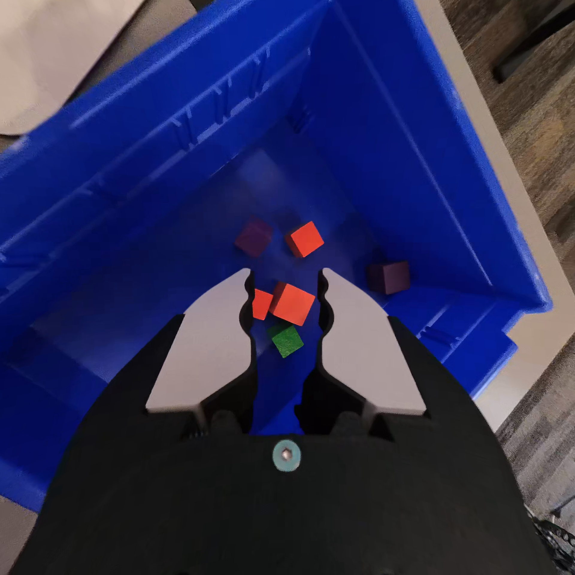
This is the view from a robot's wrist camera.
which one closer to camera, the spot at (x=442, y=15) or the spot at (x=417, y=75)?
The spot at (x=417, y=75)
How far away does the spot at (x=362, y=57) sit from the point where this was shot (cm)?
12.3 cm
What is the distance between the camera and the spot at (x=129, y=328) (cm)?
17.5 cm
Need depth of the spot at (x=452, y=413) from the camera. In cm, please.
6.2 cm
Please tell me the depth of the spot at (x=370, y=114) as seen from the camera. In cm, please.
14.2 cm
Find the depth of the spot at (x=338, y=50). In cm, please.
12.8 cm
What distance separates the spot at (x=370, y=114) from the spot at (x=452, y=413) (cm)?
15.6 cm
